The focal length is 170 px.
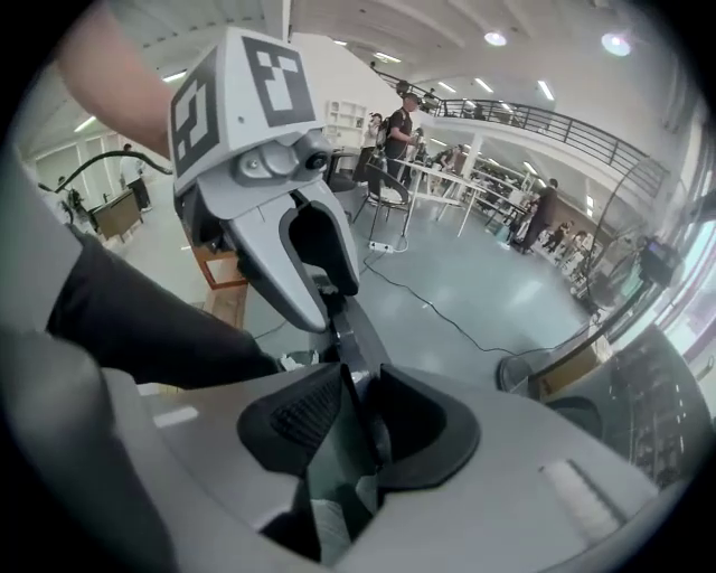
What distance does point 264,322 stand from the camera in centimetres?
82.6

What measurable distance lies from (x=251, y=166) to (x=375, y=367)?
150 millimetres

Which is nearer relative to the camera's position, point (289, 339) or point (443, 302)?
point (289, 339)

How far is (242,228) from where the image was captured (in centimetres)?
8.3

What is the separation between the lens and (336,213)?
0.496 ft

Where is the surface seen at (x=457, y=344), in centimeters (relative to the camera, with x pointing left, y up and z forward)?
(-59.9, -38.5, 94.5)

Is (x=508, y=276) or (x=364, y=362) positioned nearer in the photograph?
(x=364, y=362)

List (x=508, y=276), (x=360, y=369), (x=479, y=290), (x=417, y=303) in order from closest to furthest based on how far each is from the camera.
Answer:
(x=360, y=369) < (x=417, y=303) < (x=479, y=290) < (x=508, y=276)

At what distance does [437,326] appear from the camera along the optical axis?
1.03 m

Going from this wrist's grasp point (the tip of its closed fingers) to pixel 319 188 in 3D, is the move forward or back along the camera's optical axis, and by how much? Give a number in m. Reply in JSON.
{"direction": "forward", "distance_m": 0.031}

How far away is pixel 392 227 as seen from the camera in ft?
6.60

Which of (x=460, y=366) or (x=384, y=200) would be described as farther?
(x=384, y=200)

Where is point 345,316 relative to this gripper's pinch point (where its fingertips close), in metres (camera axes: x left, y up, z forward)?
(0.006, 0.026, 0.028)

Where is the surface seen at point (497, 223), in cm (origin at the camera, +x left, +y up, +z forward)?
(-282.0, 123.9, 284.8)

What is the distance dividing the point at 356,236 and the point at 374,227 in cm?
34.5

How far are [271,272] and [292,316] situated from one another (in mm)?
34

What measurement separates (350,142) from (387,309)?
4289 mm

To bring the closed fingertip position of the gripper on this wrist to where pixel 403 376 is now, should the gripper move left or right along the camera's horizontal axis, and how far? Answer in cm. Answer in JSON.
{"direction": "right", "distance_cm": 3.0}

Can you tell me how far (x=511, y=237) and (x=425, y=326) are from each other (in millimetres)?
3115

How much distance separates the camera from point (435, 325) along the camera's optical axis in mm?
1037

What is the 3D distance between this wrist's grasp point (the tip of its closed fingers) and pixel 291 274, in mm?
69

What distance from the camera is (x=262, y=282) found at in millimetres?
103

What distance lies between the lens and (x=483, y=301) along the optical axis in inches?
50.85

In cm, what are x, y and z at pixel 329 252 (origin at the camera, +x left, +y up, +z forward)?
(3.2, 3.0, 16.4)

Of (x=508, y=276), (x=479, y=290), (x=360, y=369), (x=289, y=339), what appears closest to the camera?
(x=360, y=369)

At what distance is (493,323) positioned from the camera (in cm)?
111.1

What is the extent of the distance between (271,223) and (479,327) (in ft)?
4.54
